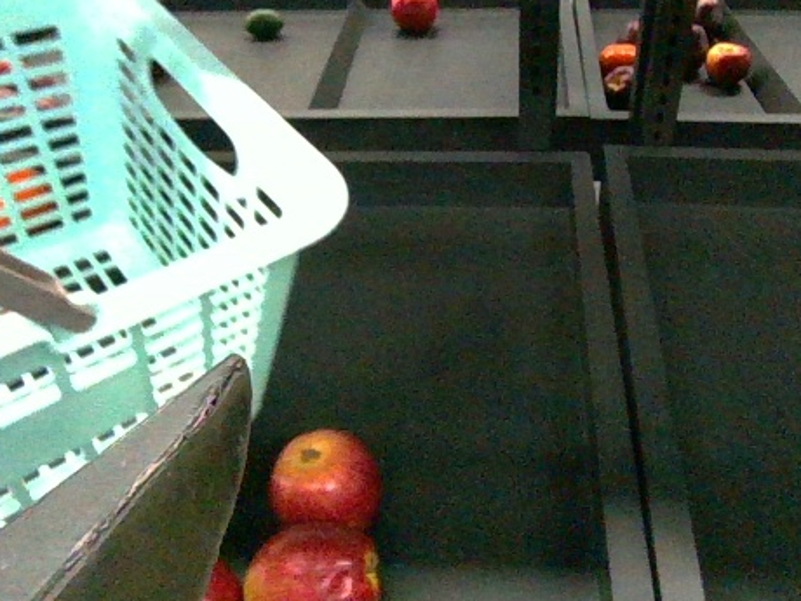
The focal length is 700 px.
Relative to my fingertips, how far to the side is the red apple at (312, 579)? Roughly is fine. Tell me briefly. -> For the red apple at (312, 579): 11 cm to the left.
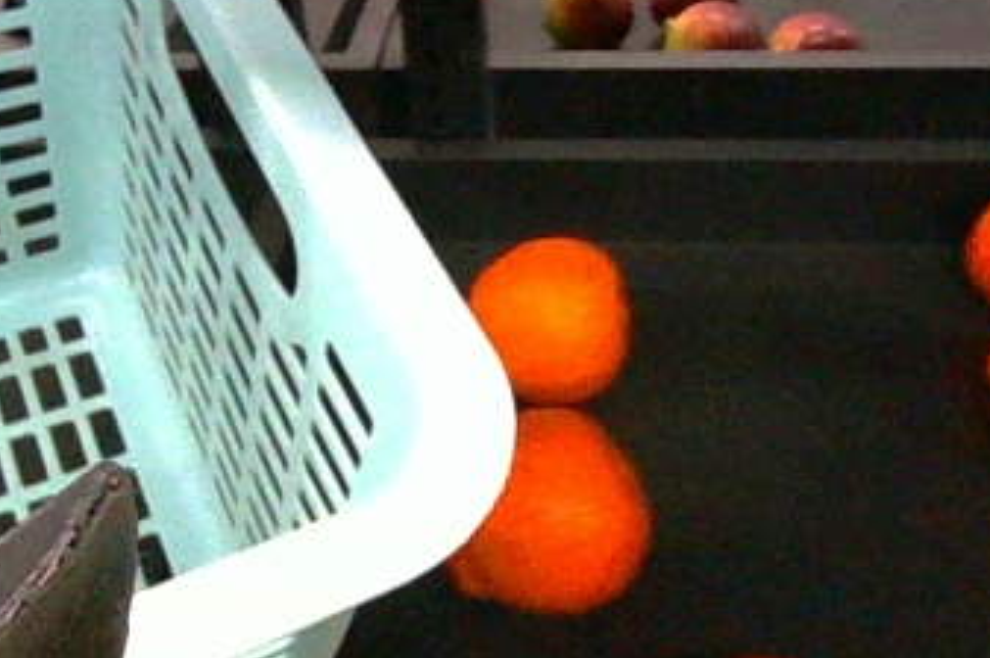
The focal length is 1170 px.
Relative to my fingertips, how far to the side is the black post at (453, 16)? Roughly is fine. Tell me briefly. -> For the black post at (453, 16): 4 cm to the left.
